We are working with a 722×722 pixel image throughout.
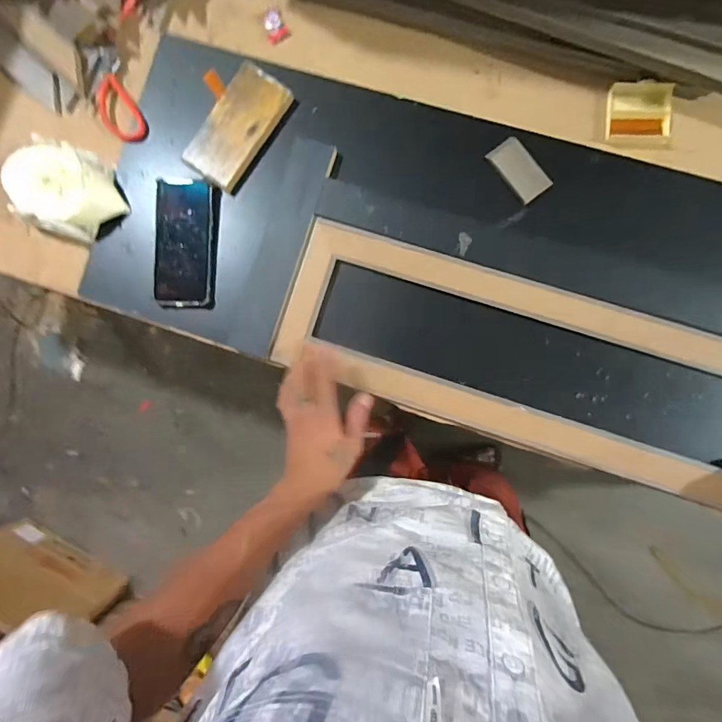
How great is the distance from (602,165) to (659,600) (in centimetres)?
133.1

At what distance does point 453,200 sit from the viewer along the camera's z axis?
0.526 meters

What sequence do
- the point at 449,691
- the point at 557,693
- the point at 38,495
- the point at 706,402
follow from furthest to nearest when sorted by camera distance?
the point at 38,495 → the point at 706,402 → the point at 557,693 → the point at 449,691

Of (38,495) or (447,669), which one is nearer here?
(447,669)

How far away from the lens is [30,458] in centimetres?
143.2

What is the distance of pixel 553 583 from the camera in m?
0.438

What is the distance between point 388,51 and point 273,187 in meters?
0.232

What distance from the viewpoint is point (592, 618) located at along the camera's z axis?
1367mm

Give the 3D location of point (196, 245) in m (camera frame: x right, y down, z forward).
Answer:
(-0.215, -0.152, 0.557)

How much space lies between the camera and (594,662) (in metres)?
0.351

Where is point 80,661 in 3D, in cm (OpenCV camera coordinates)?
(-17.3, 18.6, 26.2)

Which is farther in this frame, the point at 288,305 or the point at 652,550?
the point at 652,550

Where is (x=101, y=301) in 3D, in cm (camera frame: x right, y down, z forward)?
(-35.4, -8.1, 57.8)

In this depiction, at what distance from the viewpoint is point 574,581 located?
1330 millimetres

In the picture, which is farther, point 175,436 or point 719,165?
point 175,436

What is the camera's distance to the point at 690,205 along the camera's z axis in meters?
0.545

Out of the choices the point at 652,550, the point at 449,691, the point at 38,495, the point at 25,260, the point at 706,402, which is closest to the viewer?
the point at 449,691

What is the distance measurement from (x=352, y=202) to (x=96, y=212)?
33.4cm

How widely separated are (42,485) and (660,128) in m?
1.858

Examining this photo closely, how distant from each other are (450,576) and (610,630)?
1.428 m

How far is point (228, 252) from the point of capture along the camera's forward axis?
559 millimetres

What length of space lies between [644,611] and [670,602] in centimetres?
9.3

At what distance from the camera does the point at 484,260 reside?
532 mm
